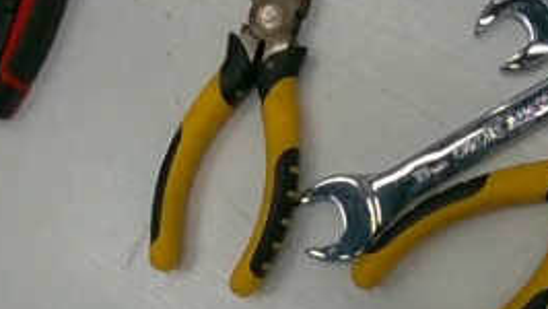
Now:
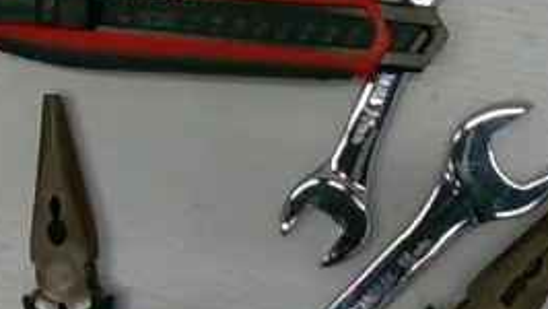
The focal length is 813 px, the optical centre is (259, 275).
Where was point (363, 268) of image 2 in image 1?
[539, 81]
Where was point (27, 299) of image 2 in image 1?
[233, 34]
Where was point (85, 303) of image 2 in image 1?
[282, 45]
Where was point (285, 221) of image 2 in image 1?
[481, 22]
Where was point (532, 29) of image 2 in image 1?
out of view
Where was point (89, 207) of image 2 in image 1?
out of view
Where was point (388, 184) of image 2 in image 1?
out of view
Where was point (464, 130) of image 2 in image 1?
out of view
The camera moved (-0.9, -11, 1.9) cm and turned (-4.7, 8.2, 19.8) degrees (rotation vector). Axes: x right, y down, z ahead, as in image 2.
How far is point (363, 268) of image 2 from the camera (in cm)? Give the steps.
In image 1: (539, 81)
Lens distortion: small
Without the rotation = (539, 81) rotated by (4.7, -8.2, -19.8) degrees = (330, -47)
Parallax in y = -47 - 268 = -315 px
Pixels from centre = -47 - 275 = -322 px
Depth = (focal length · move down - pixels from centre · move ahead) / parallax = (813 · (-11) - (-322) · 1.9) / (-315) = (-8943 - (-611.8)) / (-315) = -8331.2 / (-315) = 26.4 cm
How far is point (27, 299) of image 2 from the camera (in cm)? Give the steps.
In image 1: (233, 34)
Lens distortion: small
Without the rotation = (233, 34) rotated by (4.7, -8.2, -19.8) degrees = (18, -1)
Parallax in y = -1 - 299 = -300 px
Pixels from centre = -1 - 275 = -276 px
Depth = (focal length · move down - pixels from centre · move ahead) / parallax = (813 · (-11) - (-276) · 1.9) / (-300) = (-8943 - (-524.4)) / (-300) = -8418.6 / (-300) = 28.1 cm
